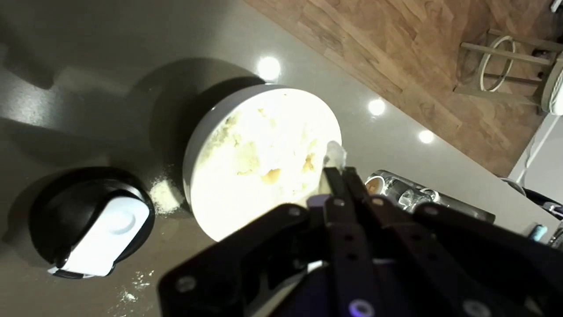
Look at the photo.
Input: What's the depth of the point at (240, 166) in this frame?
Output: 0.31 meters.
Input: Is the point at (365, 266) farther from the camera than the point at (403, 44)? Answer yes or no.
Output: No.
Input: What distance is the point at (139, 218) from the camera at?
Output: 0.27 meters.
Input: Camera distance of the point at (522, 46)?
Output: 2.08 meters.
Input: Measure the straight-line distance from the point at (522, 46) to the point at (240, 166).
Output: 2.48 meters.
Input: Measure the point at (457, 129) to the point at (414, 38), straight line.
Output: 0.96 meters.
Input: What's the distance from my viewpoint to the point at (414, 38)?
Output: 1.74 meters.
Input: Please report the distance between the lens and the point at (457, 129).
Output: 2.38 meters.
